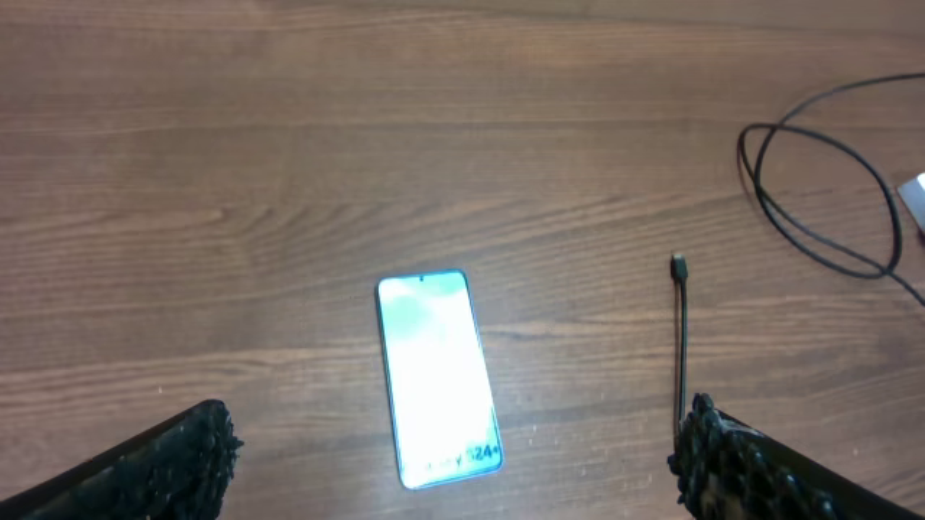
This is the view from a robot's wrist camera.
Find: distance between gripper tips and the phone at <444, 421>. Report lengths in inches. 10 inches from the fingertips.
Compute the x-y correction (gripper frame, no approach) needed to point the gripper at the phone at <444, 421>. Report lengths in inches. It's 1 inch left and 7 inches down in the gripper's frame.
